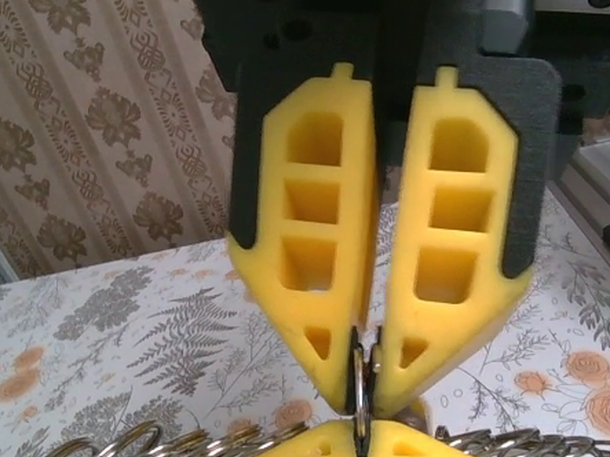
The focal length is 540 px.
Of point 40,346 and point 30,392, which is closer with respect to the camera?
point 30,392

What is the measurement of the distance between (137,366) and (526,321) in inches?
13.03

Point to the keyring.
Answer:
(554,456)

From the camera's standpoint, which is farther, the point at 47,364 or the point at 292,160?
the point at 47,364

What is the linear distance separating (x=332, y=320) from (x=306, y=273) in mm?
16

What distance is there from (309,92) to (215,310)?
444 millimetres

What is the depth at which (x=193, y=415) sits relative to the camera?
0.404 meters

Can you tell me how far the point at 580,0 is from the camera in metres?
0.110

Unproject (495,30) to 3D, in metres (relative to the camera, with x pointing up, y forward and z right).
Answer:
(0.036, 0.097, 0.035)

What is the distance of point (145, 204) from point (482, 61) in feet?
2.192

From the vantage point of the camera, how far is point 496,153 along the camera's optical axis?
0.094 m

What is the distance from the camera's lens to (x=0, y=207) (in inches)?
29.17

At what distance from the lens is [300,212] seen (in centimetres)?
11.1

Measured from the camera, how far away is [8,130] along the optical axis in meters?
0.687

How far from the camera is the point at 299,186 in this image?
103mm

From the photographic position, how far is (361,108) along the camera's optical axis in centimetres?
10.1

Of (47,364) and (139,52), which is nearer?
(47,364)

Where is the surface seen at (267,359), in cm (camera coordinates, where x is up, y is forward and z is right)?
(-10.7, 43.8, -3.0)
